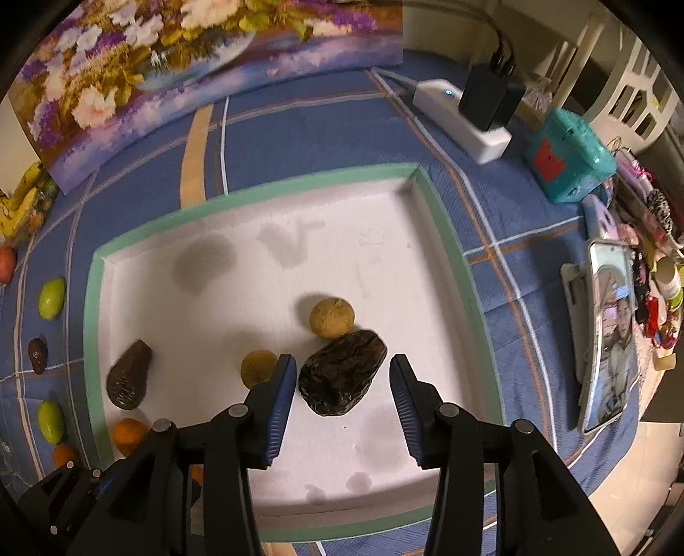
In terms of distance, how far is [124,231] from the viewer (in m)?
0.191

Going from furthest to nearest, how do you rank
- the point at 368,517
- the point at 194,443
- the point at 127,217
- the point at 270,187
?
the point at 127,217 > the point at 270,187 > the point at 368,517 > the point at 194,443

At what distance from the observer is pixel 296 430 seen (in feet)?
0.484

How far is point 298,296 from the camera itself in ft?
0.565

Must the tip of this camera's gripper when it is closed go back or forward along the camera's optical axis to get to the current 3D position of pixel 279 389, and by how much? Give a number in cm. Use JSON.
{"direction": "back", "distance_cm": 4.0}

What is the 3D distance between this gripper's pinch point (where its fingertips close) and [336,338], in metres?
0.023

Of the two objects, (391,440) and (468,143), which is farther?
(468,143)

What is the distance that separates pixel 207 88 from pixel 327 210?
0.866ft

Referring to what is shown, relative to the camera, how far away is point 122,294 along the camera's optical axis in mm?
174

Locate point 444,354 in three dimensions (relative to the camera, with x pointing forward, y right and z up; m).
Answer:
(0.160, 0.068, -0.040)

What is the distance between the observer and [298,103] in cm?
23.5

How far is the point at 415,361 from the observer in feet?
0.521

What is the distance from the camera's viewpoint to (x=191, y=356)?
0.528 feet

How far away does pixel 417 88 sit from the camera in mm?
216

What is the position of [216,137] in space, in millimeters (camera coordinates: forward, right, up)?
(219, -133, 167)

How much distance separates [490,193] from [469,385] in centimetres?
16.5

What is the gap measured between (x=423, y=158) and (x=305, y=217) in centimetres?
12.3

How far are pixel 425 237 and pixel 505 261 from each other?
0.235 feet

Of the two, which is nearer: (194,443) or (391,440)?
(194,443)

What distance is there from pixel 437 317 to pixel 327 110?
0.761ft

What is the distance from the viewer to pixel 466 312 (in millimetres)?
153

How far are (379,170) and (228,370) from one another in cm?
17.4

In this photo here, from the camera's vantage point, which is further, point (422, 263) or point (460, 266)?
point (422, 263)

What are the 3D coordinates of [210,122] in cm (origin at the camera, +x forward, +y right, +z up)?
(23.2, -15.4, 20.3)

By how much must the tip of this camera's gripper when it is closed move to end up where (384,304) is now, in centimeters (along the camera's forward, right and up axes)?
(4.1, 2.8, 2.9)

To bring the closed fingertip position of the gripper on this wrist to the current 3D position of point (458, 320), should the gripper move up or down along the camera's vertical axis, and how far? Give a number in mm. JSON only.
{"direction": "up", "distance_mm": 19}

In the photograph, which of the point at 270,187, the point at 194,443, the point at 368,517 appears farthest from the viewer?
the point at 270,187
